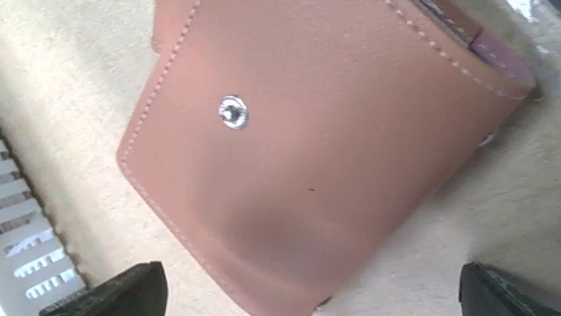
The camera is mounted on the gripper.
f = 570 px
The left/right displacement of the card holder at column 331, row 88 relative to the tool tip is 0.006 m to the right.
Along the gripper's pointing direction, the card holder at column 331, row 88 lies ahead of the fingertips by 0.018 m.
